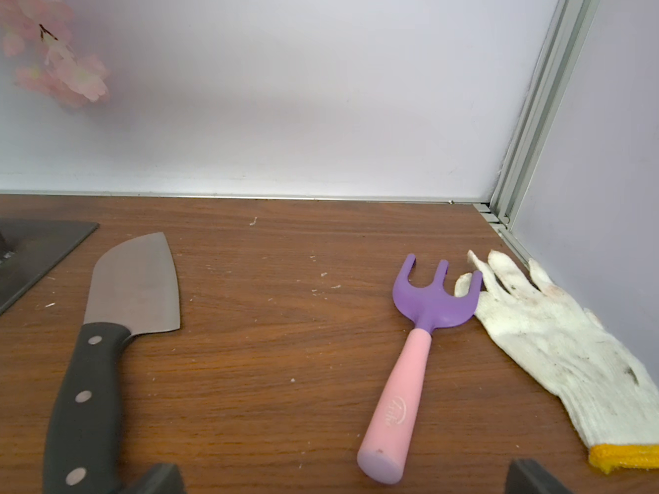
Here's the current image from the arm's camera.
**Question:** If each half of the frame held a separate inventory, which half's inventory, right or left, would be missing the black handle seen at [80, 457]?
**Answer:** Right.

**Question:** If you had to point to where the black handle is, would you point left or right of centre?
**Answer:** Left.

